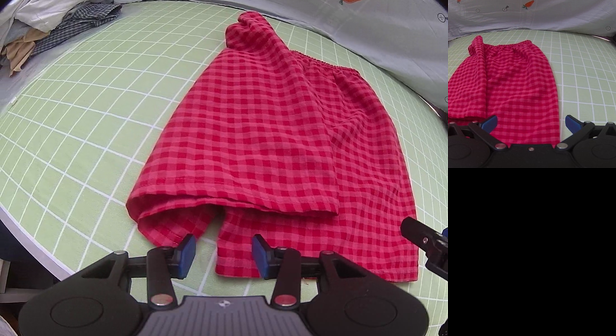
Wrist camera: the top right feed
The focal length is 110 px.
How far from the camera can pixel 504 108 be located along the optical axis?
0.211m

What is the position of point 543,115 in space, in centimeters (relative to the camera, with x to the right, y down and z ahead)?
(2.3, 6.3, 20.6)

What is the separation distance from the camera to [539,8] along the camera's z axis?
0.421 metres

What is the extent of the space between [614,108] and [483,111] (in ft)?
1.028

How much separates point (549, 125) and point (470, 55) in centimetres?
41.1

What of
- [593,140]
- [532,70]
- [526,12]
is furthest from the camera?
[526,12]

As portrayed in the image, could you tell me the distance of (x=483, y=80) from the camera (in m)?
0.243

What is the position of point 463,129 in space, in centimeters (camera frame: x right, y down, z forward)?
(-5.9, 3.9, 7.0)

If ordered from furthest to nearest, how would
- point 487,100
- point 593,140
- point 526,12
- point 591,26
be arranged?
point 526,12 → point 591,26 → point 487,100 → point 593,140

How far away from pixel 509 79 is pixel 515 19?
420 mm

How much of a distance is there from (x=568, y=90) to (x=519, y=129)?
5.77 inches

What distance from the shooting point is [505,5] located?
0.429m

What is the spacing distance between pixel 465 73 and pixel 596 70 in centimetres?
41.3

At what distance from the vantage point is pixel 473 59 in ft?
1.031

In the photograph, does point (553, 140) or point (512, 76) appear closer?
point (553, 140)

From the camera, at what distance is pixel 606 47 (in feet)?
1.325

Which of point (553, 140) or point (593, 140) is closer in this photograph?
point (593, 140)

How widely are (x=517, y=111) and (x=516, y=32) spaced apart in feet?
1.429

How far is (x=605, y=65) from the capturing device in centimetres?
31.1

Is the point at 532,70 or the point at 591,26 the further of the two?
the point at 591,26

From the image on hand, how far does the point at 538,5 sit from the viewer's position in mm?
409

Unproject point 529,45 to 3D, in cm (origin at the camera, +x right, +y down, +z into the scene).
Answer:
(-1.0, -13.4, 34.2)

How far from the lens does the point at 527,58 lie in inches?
11.93
